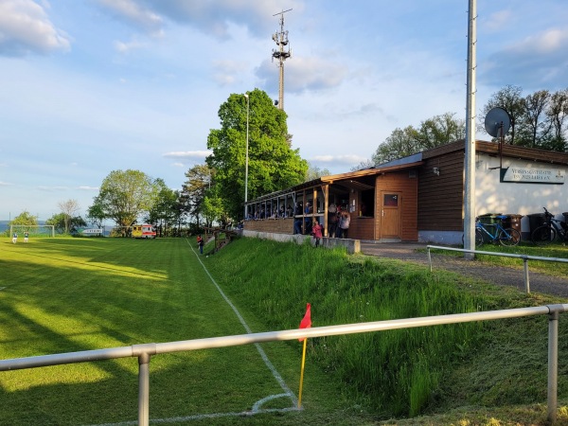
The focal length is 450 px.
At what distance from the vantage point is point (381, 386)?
5961 mm

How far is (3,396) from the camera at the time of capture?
578 cm

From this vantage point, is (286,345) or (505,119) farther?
(505,119)

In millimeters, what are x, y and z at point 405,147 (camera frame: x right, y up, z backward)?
(15200, 8221, -56469)

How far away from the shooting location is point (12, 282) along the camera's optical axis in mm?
16516

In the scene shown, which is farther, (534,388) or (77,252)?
(77,252)

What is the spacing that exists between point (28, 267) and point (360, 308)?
19.5 metres

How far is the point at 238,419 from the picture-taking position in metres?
5.08

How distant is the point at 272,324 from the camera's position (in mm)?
10516

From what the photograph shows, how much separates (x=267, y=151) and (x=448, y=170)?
2607cm

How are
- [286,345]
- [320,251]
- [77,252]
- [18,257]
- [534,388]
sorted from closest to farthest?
[534,388]
[286,345]
[320,251]
[18,257]
[77,252]

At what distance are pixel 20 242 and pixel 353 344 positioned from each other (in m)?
51.1

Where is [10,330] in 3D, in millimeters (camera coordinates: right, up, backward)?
(-5628, -2429, -9312)

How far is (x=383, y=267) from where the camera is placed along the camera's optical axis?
9.98 m

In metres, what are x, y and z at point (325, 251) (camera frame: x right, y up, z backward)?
(1.24, -1.15, -13.59)

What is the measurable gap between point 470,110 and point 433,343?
7.92 meters

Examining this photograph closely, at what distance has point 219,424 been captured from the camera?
494cm

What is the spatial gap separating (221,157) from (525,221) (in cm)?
2998

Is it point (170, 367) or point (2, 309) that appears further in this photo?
point (2, 309)

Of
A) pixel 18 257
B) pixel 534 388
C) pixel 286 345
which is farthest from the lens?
pixel 18 257

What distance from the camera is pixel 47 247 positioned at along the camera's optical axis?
39812 mm

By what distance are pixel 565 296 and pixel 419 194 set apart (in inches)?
523

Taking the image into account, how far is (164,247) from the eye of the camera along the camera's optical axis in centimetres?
4447
